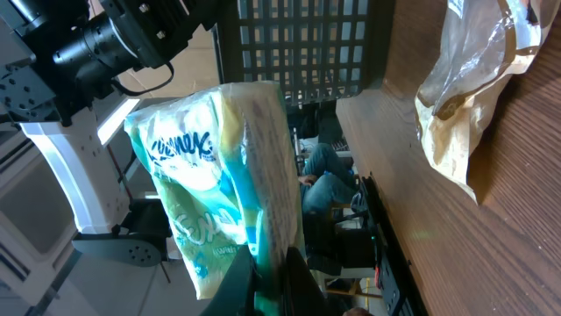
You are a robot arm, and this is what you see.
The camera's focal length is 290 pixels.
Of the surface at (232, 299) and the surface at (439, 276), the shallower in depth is the surface at (232, 299).
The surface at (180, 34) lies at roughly 23.3 centimetres from the camera.
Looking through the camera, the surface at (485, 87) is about 19.0 centimetres away.
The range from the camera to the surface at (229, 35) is 42.6 centimetres.
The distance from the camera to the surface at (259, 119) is 8.3 centimetres.
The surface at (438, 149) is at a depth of 24.7 centimetres.
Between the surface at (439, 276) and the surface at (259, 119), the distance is 35.0 centimetres.
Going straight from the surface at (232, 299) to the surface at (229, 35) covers 42.7 centimetres.
